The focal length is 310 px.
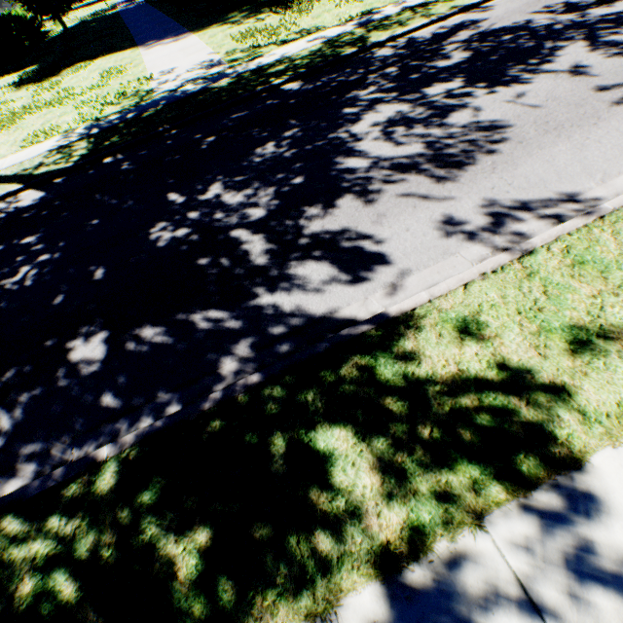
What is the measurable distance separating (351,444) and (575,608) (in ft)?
5.78

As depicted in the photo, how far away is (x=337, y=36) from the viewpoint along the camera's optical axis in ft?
35.4

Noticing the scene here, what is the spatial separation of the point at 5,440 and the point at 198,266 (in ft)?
10.8

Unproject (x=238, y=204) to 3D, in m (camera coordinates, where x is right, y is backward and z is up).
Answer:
(-1.38, -5.95, 2.03)

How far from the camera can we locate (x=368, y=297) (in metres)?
4.04

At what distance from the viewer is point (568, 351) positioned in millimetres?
3000

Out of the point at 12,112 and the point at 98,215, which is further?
the point at 12,112

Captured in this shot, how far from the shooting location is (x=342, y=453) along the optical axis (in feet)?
9.48

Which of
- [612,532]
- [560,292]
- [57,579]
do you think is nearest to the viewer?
[612,532]

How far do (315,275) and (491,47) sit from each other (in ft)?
27.2

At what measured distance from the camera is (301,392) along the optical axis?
10.9 ft

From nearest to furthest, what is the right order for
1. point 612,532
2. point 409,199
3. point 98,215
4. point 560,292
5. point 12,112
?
point 612,532, point 560,292, point 409,199, point 98,215, point 12,112

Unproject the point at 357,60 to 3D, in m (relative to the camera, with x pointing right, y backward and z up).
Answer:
(1.38, -9.27, 7.46)

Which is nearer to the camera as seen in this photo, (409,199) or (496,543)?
(496,543)

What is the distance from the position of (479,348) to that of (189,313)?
376 centimetres

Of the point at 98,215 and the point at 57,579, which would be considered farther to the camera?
the point at 98,215

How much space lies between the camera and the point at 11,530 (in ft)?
10.2

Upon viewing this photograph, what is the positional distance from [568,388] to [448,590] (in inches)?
77.1

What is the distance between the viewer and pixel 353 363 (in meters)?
3.40

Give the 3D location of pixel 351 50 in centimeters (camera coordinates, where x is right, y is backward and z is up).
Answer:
(125, -960, 806)

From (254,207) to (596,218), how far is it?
503 centimetres

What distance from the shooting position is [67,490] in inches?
127

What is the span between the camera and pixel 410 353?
333 centimetres
